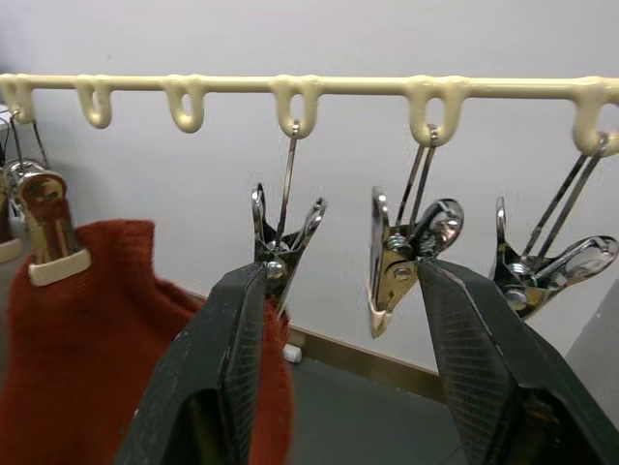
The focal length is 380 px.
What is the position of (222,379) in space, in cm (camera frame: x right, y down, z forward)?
(-1.4, 2.4, 6.1)

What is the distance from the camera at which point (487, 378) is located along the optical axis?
0.218ft

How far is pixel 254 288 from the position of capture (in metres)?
0.09

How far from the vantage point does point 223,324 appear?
0.234 feet

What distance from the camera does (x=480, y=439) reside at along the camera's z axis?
0.07 metres

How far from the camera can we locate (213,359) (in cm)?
6.4

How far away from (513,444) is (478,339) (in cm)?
1.7

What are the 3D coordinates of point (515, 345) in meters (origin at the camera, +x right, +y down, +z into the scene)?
(0.036, 0.020, 0.065)

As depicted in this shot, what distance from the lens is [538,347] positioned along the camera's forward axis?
0.07 meters

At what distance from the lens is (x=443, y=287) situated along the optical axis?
0.290ft

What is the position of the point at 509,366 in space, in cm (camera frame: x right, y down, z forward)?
(3.3, 2.3, 6.2)

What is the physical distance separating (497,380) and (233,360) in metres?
0.04

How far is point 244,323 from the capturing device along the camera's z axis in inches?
2.90

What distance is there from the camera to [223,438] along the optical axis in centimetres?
6.5
